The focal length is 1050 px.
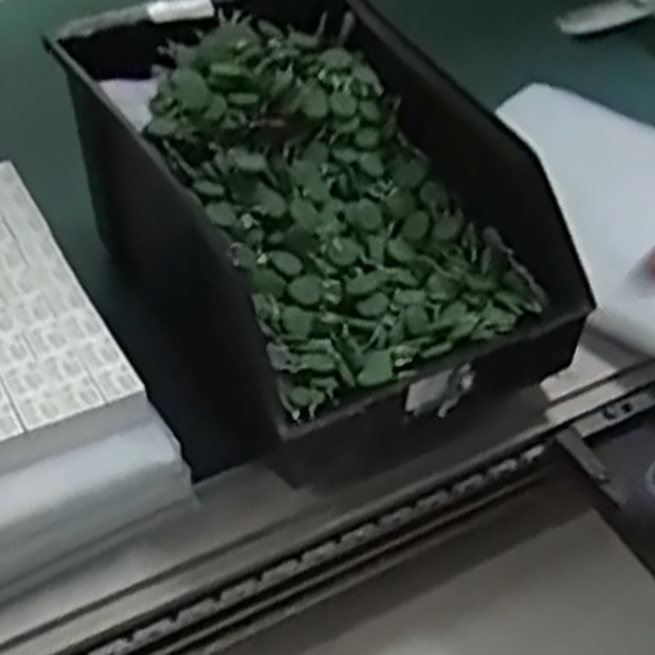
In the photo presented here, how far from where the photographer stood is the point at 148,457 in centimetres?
40.1

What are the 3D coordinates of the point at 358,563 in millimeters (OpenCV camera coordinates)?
(14, 104, 458)

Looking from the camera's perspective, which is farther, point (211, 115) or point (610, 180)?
point (610, 180)

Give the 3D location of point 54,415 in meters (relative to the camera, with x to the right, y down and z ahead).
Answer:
(-0.100, 0.032, 0.388)

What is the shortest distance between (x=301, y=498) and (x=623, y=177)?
30.4 cm

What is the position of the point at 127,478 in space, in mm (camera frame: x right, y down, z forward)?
(-76, 58, 401)

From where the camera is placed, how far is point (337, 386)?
418mm

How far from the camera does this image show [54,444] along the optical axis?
0.389 m

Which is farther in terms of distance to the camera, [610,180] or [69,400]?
[610,180]

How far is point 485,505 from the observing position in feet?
1.612

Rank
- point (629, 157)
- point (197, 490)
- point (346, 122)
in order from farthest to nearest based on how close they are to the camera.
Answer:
point (629, 157)
point (346, 122)
point (197, 490)

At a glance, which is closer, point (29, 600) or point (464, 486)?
point (29, 600)

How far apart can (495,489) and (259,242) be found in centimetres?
15.7

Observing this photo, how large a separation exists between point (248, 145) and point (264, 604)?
0.206 meters

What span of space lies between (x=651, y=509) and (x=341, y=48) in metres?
0.264

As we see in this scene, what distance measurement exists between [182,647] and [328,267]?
0.577ft

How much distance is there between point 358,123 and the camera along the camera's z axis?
49.7 cm

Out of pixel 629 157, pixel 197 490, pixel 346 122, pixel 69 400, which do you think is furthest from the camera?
pixel 629 157

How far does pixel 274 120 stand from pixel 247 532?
19.0 centimetres

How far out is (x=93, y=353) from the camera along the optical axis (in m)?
0.414

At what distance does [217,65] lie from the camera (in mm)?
480

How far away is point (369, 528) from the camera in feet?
1.480

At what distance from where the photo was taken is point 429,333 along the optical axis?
0.447m
